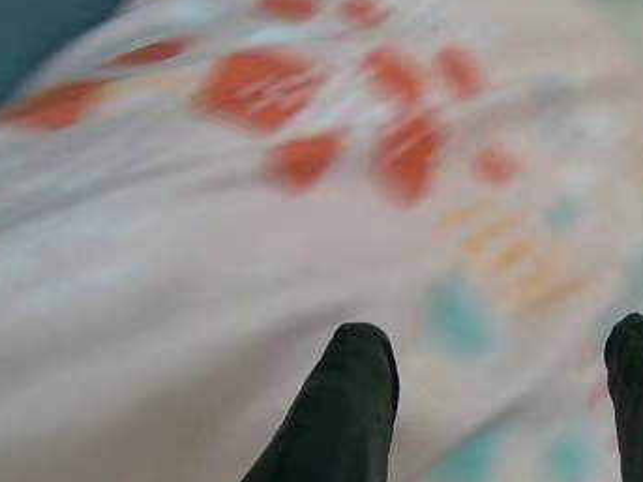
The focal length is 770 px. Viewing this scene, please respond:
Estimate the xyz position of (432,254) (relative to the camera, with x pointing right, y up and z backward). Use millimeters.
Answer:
(34, -4, -232)

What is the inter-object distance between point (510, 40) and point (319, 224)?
0.216m

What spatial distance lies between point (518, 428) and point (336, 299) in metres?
0.063

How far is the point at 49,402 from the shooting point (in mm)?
161

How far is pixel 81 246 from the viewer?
183 millimetres

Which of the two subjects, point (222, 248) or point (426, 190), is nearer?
point (222, 248)

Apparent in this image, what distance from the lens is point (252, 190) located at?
0.213 m

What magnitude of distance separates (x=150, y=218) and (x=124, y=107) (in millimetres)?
51

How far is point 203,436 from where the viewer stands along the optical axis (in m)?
0.175

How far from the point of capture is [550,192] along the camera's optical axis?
0.296 m

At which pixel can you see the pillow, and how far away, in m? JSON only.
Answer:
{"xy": [209, 190], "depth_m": 0.207}

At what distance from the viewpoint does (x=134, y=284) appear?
0.180 m

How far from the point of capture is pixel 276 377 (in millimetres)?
184

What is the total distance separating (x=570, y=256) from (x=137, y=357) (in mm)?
165

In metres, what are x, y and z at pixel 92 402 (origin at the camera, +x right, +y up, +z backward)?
(-0.046, -0.033, -0.165)

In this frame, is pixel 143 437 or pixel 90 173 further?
pixel 90 173

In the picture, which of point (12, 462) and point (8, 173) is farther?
point (8, 173)

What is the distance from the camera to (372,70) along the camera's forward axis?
0.938 feet
